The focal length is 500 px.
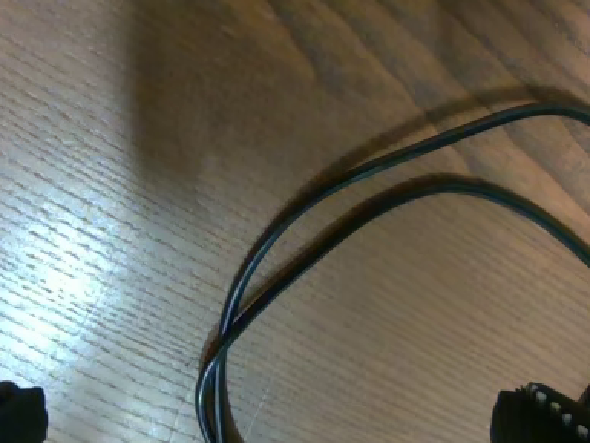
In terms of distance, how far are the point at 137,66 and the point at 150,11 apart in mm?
17

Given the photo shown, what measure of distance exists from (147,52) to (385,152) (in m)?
0.09

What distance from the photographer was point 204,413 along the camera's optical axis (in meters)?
0.19

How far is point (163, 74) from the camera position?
158 millimetres

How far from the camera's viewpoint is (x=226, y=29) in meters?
0.16

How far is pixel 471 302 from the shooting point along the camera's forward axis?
0.20m

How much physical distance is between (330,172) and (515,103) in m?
0.07

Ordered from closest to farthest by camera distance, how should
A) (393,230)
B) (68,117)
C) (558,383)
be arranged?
(68,117) < (393,230) < (558,383)

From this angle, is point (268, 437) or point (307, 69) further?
point (268, 437)

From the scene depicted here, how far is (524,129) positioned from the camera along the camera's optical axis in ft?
0.61

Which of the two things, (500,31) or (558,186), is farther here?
(558,186)

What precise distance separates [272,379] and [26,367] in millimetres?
91

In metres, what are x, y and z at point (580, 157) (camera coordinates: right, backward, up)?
(0.108, -0.193, 0.024)

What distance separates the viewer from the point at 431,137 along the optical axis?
0.590 ft

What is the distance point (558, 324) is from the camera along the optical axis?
0.698ft

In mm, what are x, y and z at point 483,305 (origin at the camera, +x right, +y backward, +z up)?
(76, -203, -34)

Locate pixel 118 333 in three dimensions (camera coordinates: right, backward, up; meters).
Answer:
(-0.065, -0.178, -0.041)

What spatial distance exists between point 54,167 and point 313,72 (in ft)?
0.30

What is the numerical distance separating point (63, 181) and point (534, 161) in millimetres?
168

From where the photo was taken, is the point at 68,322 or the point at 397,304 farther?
the point at 397,304

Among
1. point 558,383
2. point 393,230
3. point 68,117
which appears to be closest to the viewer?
point 68,117

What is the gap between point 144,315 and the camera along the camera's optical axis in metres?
0.18

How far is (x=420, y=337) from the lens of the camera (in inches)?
7.96
